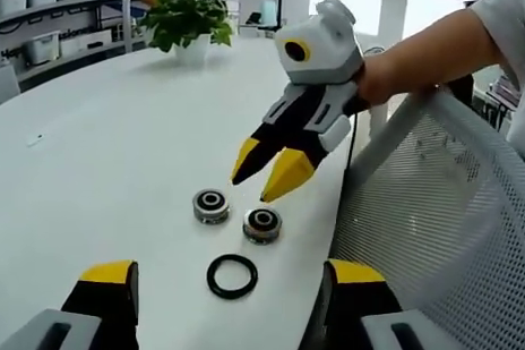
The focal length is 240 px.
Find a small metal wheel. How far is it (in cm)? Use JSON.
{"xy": [212, 210], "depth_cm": 26.2}
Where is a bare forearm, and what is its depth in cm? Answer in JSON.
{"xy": [422, 53], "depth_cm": 21.3}
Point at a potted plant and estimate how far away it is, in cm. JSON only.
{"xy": [189, 23], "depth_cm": 75.4}
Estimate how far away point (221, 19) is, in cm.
79.6
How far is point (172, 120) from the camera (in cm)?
47.5
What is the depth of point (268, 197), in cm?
19.1
